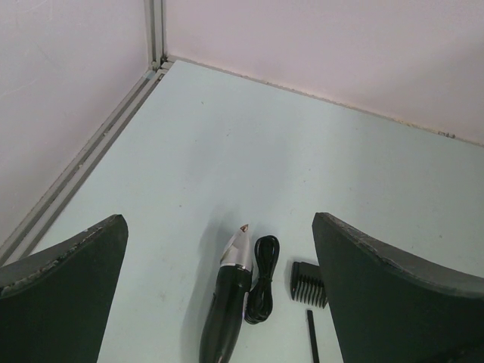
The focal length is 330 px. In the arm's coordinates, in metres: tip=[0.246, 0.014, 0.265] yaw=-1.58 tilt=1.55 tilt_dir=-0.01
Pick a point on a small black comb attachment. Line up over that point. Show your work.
Small black comb attachment: pixel (308, 285)
Going straight down, the gripper lands at: (197, 344)
Gap right in the image ≈ 0.134 m
Gap up in the image ≈ 0.073 m
Image right, in the arm's axes = (cos(yaw), sin(yaw)) = (cos(-1.58), sin(-1.58)) = (-0.009, -1.000)
Image up, in the arm's axes = (-sin(yaw), cos(yaw)) = (1.000, -0.009)
Move = gap right × image right + gap up × image up = 0.134 × (-0.009, -1.000) + 0.073 × (1.000, -0.009) = (0.072, -0.135) m
Target = tip + move = (0.246, 0.014) + (0.072, -0.135) = (0.318, -0.121) m
Distance to move = √(0.072² + (-0.135)²) = 0.153 m
Lined up to begin with (within 0.02 m)? 0.153 ≥ 0.02, so no
